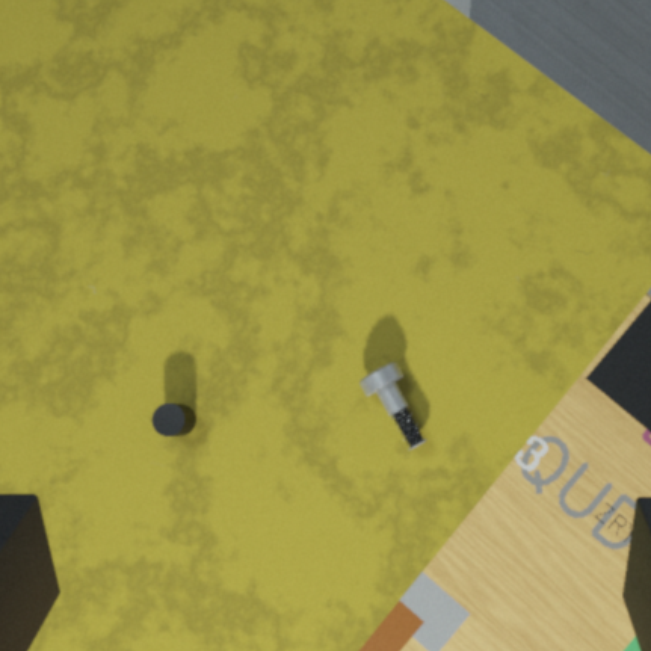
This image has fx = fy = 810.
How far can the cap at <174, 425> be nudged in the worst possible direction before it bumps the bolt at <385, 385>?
3.1 inches.
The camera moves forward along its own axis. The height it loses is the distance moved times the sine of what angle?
79°.
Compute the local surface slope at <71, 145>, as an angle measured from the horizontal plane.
0°.
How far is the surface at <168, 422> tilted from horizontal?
0°.
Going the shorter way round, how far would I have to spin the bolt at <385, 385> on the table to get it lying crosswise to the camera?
61°.
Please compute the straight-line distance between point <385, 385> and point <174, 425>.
3.7 inches.
